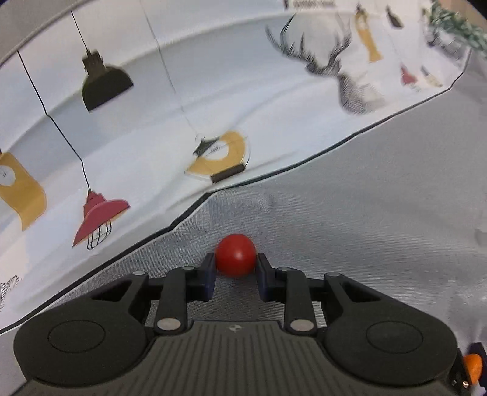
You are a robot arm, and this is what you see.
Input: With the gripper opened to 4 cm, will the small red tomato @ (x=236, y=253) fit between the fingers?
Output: yes
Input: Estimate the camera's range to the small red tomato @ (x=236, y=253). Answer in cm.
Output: about 14.1 cm
